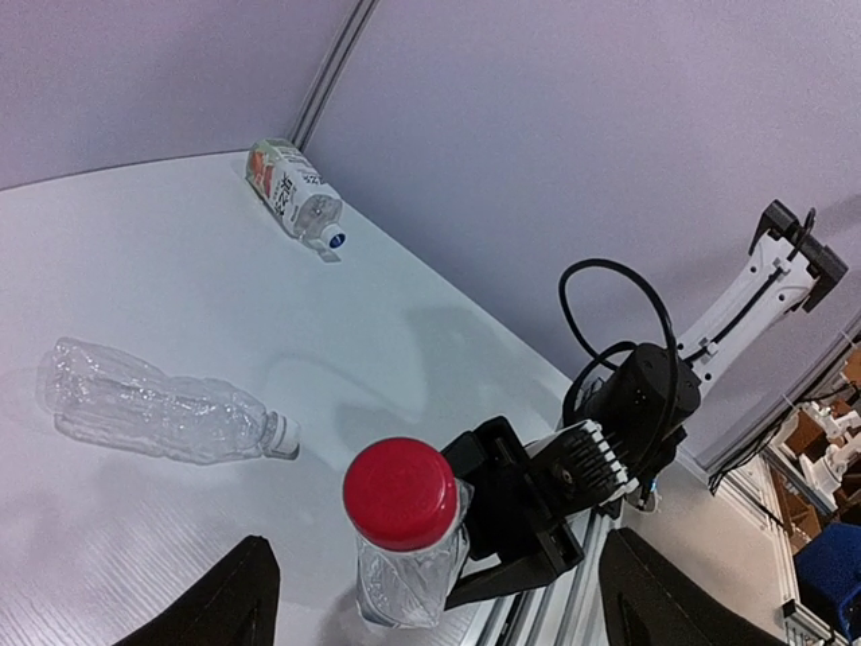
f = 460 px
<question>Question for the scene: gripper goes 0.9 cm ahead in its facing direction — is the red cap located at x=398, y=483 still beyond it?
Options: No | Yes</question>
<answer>Yes</answer>
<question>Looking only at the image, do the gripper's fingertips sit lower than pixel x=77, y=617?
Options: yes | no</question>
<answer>no</answer>
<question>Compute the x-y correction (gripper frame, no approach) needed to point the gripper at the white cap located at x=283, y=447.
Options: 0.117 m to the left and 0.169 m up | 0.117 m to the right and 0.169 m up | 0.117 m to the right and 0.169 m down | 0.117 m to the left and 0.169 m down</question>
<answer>0.117 m to the left and 0.169 m down</answer>
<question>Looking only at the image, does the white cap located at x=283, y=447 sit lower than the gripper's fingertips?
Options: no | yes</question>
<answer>no</answer>
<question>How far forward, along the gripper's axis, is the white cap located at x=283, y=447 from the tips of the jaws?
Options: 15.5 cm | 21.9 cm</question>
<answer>21.9 cm</answer>
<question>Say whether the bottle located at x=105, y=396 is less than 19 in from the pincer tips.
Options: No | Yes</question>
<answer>Yes</answer>
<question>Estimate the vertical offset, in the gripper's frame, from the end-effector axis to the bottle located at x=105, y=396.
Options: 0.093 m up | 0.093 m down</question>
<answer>0.093 m down</answer>
